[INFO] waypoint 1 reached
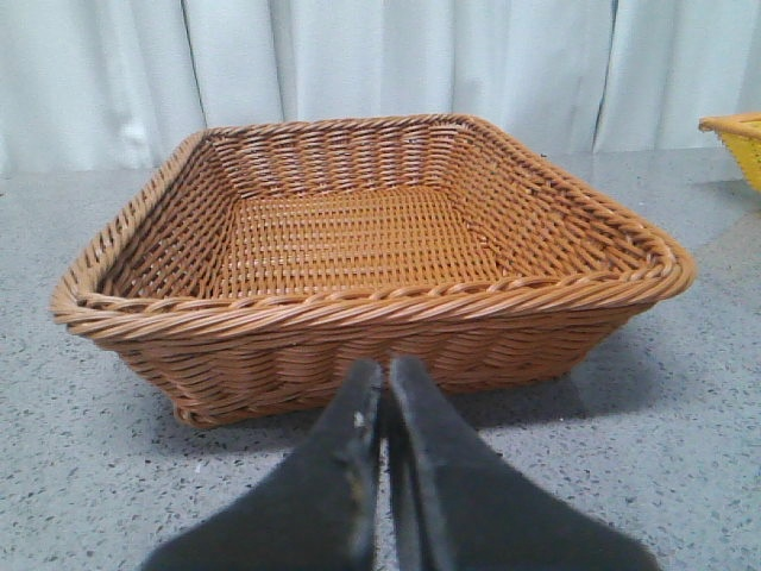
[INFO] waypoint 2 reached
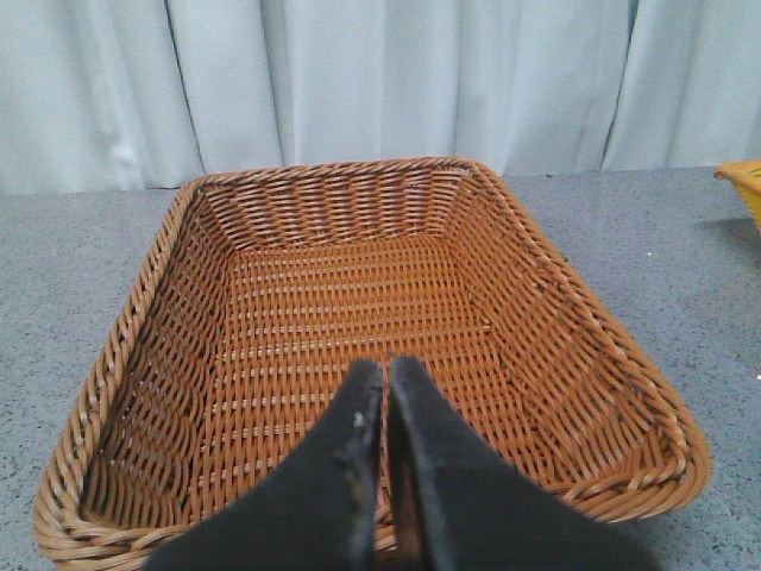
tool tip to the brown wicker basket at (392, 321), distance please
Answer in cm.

26.5 cm

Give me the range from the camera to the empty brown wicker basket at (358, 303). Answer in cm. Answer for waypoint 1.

19.9 cm

